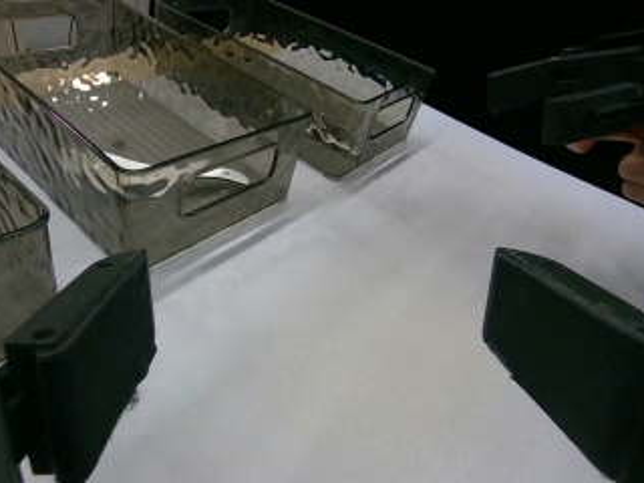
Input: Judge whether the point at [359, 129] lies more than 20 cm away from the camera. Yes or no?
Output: Yes
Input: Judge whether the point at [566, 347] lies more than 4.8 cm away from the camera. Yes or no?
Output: Yes
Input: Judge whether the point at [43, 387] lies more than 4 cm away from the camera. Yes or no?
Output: Yes
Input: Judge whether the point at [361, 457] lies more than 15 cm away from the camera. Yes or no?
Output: Yes
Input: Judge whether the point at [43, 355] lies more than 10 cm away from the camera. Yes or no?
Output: No
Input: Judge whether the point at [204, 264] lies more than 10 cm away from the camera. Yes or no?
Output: Yes
